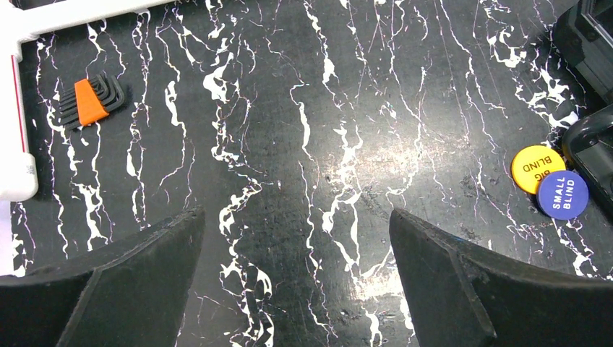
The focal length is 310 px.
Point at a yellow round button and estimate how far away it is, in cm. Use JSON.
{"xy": [537, 167], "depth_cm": 30.4}
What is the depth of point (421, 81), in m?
0.328
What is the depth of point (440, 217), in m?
0.311
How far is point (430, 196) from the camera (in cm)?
31.4
